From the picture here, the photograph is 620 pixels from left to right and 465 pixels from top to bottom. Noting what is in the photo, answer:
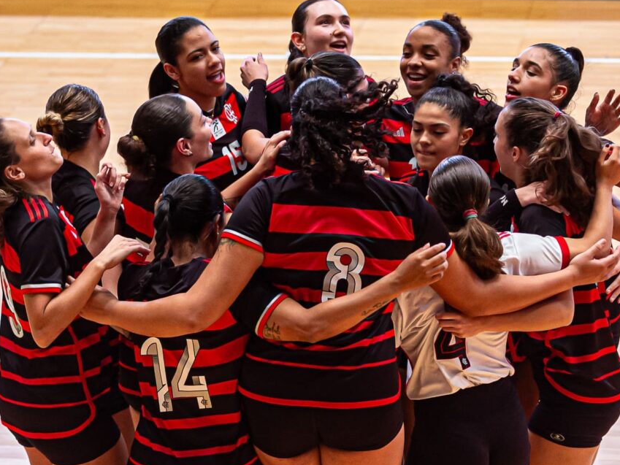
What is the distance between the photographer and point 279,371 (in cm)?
546

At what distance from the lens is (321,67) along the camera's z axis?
6.47 m

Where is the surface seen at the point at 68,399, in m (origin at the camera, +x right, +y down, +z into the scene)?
(-0.80, 0.56, 6.04)

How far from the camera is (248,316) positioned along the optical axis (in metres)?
5.35

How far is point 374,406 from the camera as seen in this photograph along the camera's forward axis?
18.0 ft

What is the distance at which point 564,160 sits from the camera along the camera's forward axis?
5.94 metres

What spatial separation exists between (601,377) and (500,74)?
11.7m

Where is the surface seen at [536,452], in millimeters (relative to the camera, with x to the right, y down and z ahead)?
(805, 784, 6471)

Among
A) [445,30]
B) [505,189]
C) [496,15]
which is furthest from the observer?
[496,15]

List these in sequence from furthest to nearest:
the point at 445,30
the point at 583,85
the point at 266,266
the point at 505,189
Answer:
1. the point at 583,85
2. the point at 445,30
3. the point at 505,189
4. the point at 266,266

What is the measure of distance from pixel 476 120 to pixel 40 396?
7.34 feet

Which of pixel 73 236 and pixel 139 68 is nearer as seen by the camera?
pixel 73 236

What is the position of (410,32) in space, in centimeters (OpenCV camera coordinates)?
(46, -92, 835)

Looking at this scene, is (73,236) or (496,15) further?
(496,15)

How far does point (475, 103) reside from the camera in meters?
7.36

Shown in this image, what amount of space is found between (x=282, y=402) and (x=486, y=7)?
1623 centimetres

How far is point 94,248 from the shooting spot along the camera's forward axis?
632 cm

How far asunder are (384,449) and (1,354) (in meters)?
1.41

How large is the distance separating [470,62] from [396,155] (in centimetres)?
1074

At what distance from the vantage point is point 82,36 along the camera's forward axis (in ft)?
67.4

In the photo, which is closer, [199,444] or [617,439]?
[199,444]

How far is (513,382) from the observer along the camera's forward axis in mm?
6034

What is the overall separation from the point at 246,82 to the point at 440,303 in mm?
2432
